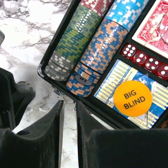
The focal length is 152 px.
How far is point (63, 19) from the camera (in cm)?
23.0
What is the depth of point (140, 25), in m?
0.207
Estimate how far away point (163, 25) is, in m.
0.195
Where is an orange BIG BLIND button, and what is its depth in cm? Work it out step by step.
Position in the image: (132, 98)
Endpoints: (124, 115), (140, 82)
Size in the image = √((140 − 124)² + (115 − 82)²) = 37 px
Real size ≈ 4.9 cm
Depth = focal length × real size / size in the image = 152 × 4.9 / 37 = 20.1 cm
